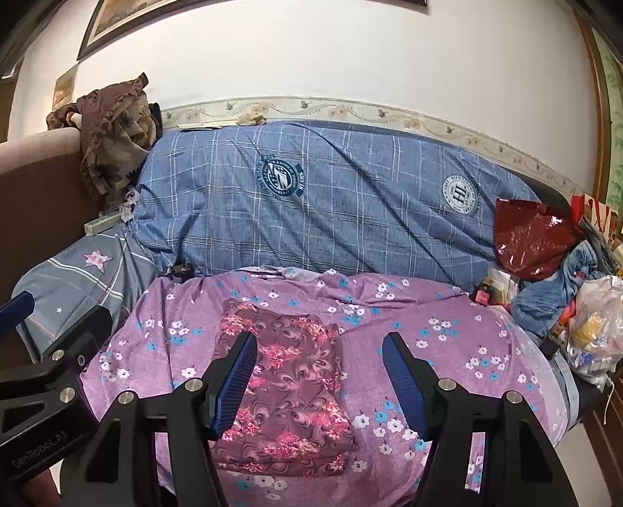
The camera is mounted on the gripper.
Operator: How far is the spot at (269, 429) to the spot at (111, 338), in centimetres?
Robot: 40.7cm.
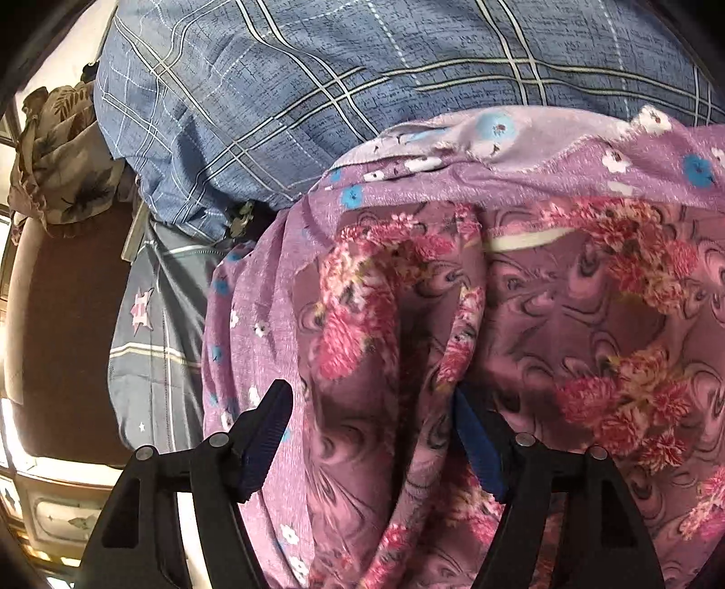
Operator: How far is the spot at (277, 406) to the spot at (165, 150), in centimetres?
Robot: 41.7cm.
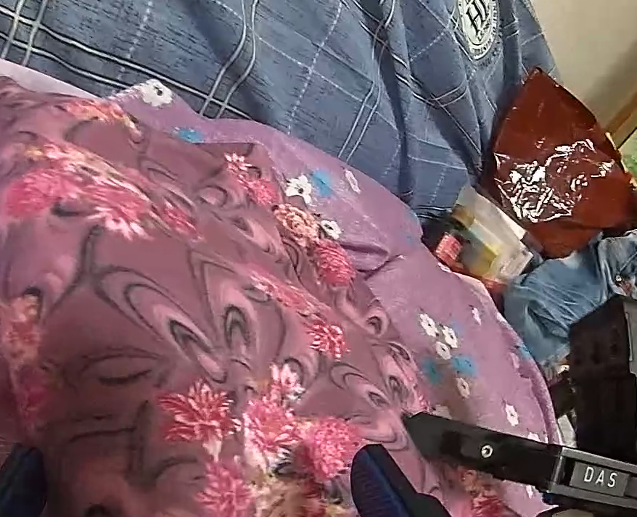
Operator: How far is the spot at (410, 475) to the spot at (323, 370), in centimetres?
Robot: 5.6cm.
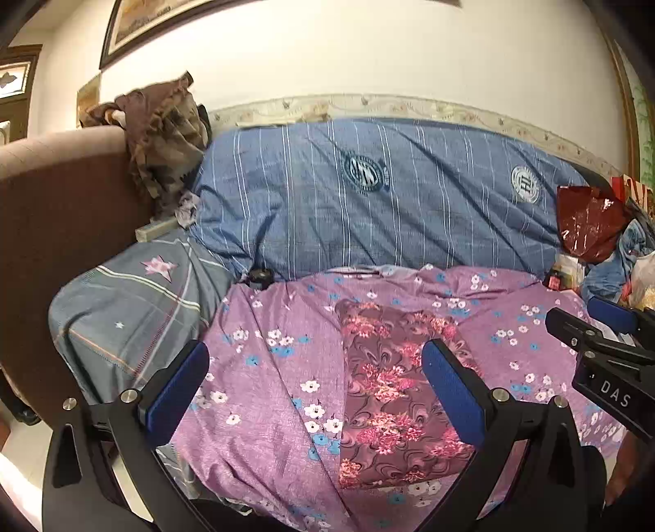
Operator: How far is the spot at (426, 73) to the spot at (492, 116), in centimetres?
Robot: 32.6cm.
